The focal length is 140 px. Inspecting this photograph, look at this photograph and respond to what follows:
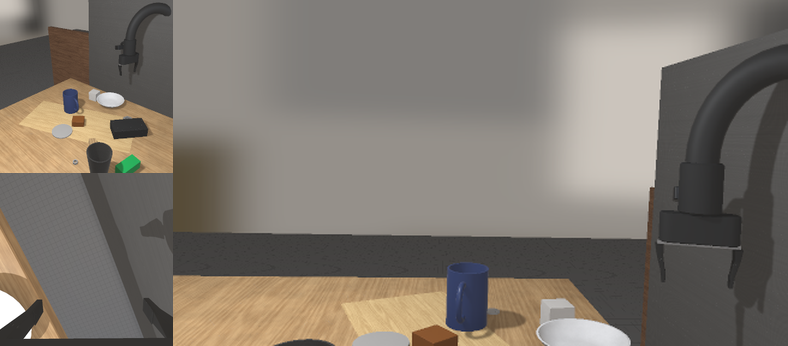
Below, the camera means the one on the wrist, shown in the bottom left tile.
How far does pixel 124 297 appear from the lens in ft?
3.555

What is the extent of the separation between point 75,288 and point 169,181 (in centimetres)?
100.6

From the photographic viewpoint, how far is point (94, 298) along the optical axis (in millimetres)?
1091

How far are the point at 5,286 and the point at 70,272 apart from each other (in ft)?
2.642

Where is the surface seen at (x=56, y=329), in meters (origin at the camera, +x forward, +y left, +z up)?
(0.264, 0.055, -0.128)

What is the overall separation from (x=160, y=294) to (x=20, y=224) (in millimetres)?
967

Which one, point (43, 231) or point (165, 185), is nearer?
point (165, 185)

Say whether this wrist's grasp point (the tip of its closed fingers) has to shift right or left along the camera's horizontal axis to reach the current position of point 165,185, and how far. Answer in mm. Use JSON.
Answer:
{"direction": "right", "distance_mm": 64}

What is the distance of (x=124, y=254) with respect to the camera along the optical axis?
492mm

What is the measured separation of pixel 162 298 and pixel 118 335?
3.476ft

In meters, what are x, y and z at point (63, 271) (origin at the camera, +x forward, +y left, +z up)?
(1.045, 0.166, -0.087)

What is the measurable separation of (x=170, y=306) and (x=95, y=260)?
2.603ft

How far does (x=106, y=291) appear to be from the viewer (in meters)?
1.075

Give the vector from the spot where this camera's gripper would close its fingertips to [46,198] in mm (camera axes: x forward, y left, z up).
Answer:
(800, 268, 438)

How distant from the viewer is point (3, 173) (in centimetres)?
90.4

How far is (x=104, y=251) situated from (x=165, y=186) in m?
0.883

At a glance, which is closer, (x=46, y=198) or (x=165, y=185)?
(x=165, y=185)

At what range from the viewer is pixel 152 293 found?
12.38 inches

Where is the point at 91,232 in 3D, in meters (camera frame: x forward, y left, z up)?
(0.978, -0.030, 0.185)

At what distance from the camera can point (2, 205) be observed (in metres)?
0.948

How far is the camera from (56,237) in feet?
3.247

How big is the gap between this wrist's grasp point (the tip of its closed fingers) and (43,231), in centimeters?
92.8

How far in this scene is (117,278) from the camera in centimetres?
105.0
